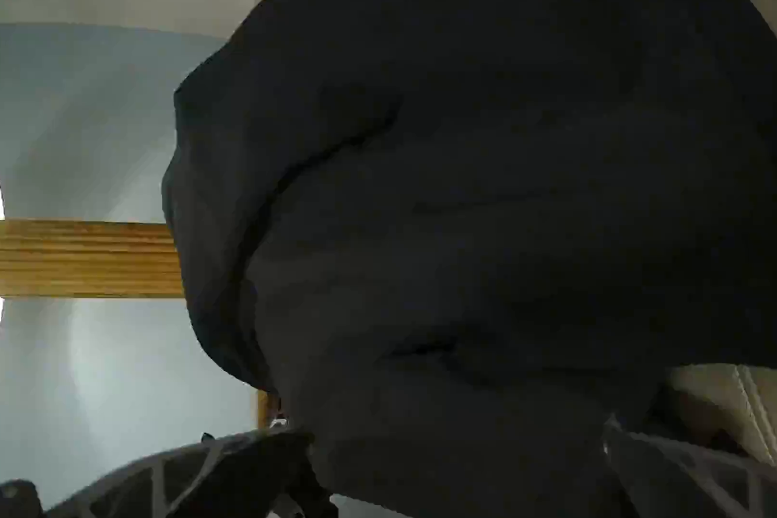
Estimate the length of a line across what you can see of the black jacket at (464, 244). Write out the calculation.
True size ≈ 29.0 cm
Edges: (281, 394), (753, 8)
Size in pixels = sqrt((753 - 281)^2 + (394 - 8)^2) = 610 px
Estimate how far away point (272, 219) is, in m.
0.23
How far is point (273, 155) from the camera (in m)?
0.21
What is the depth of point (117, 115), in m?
1.08
